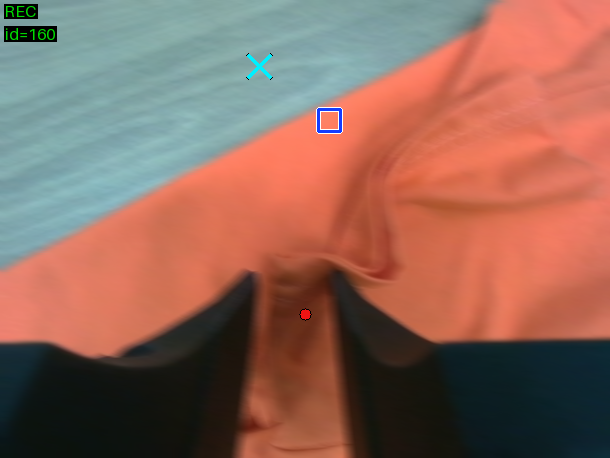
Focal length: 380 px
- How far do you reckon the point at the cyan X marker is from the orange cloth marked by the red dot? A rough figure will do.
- around 109 mm
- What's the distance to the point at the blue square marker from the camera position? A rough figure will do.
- around 165 mm
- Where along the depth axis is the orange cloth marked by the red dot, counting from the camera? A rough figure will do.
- around 159 mm
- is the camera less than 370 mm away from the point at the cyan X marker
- yes
